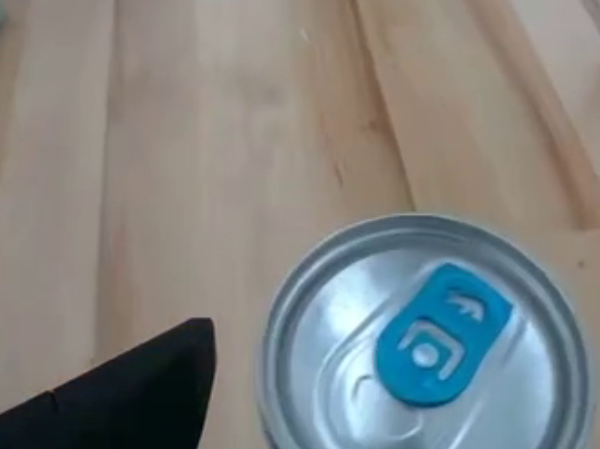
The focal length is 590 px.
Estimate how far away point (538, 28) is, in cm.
34.3
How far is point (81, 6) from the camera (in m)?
0.332
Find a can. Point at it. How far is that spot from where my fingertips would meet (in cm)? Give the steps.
Where the fingertips would meet: pixel (422, 338), depth ≈ 10.9 cm
Can: pixel (425, 380), depth ≈ 8.7 cm
Forward = object depth - fingertip depth = 8.7 - 10.9 = -2.2 cm
Right of the fingertips ≈ -0.2 cm
Down from the fingertips ≈ 0.3 cm
Straight-line distance = sqrt(forward^2 + right^2 + down^2) = sqrt((-2.2)^2 + (-0.2)^2 + 0.3^2) = 2.2 cm
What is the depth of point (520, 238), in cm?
26.3
